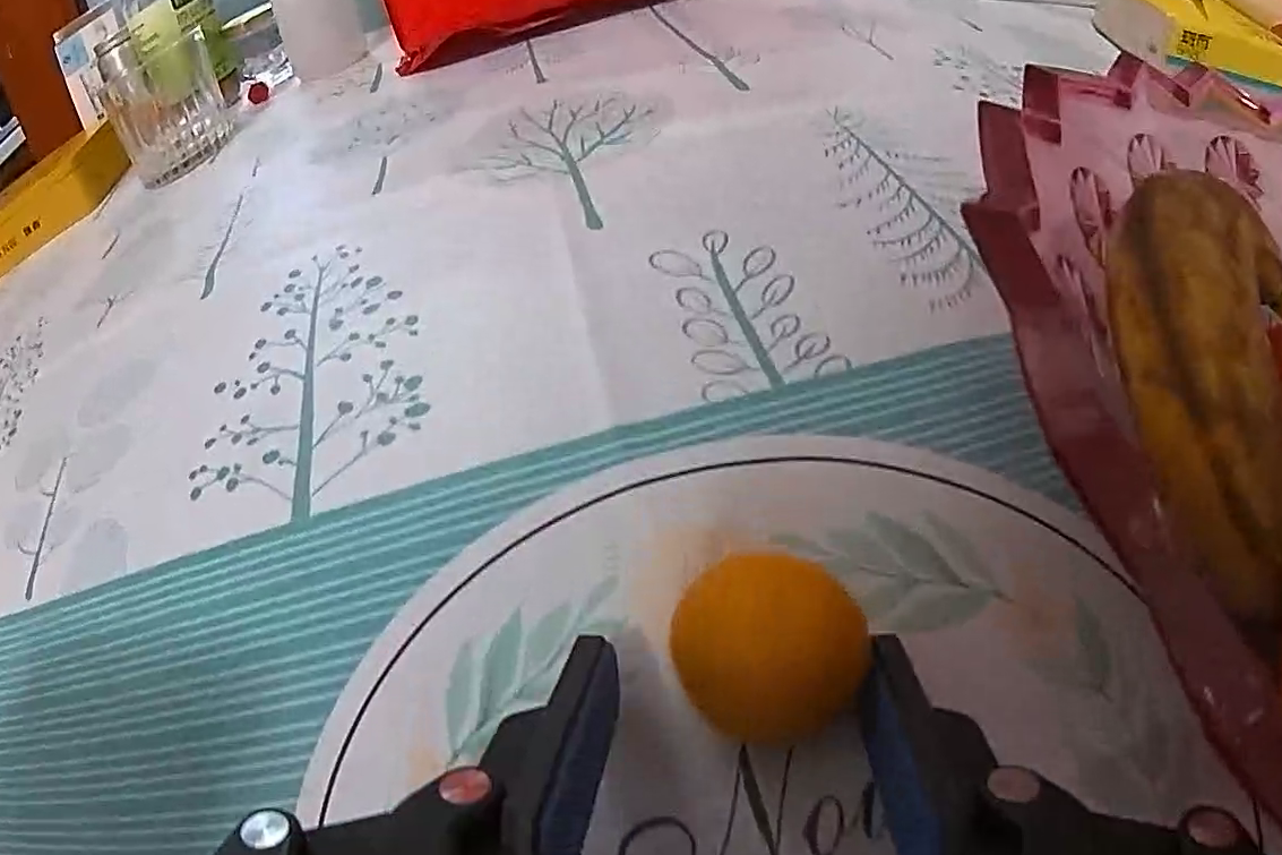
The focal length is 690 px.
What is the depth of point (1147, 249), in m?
0.108
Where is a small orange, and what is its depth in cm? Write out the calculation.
Position in the image: (771, 648)
Edge pixels: (713, 563), (825, 728)
Span in the image = √((825 - 713)² + (728 - 563)²) = 199 px
Actual span ≈ 3.3 cm
Distance from the camera = focal length · actual span / span in the image = 690 · 3.3 / 199 = 11.4 cm
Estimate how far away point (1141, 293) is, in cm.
10.6
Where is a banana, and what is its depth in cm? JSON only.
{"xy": [1198, 374], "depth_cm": 9.3}
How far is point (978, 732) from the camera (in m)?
0.090
